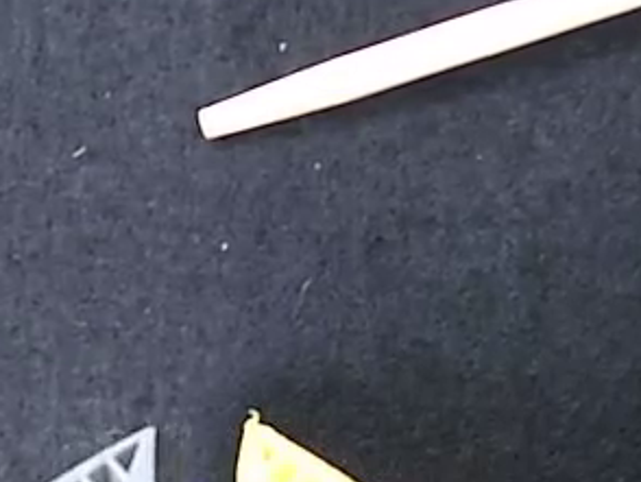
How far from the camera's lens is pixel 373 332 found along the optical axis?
131 mm

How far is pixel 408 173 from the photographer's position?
0.435ft

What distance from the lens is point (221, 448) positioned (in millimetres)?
132

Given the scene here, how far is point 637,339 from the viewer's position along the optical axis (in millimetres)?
128

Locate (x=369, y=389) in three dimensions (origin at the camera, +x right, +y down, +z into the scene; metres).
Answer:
(0.006, 0.019, 0.131)

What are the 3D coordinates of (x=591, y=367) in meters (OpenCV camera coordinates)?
(0.034, 0.016, 0.128)

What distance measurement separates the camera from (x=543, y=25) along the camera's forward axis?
13.1 centimetres

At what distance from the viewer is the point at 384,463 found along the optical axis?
0.425 ft

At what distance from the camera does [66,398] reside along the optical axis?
0.13 m

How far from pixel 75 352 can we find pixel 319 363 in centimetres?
3.4

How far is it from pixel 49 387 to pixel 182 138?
3.9cm

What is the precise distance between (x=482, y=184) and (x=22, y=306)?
0.07 metres

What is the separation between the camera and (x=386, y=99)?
0.439 ft

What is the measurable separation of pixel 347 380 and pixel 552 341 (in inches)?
1.04

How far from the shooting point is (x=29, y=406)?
0.14m

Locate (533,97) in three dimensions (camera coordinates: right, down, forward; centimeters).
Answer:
(2.7, -1.8, 13.2)

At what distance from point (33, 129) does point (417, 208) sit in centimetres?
5.5

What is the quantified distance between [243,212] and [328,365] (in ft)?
0.08
